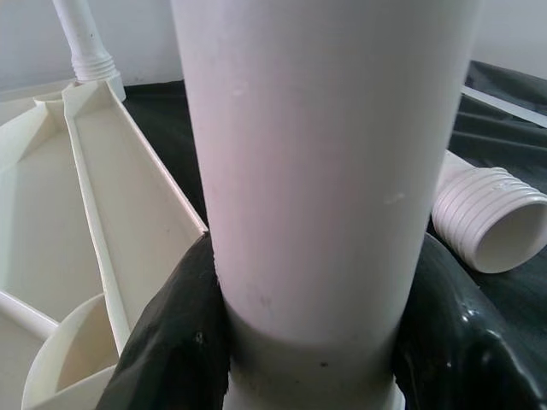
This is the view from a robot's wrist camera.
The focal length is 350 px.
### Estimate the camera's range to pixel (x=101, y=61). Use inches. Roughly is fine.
about 18 inches

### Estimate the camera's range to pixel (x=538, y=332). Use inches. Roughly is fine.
about 7 inches

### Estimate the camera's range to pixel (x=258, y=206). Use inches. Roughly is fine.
about 2 inches

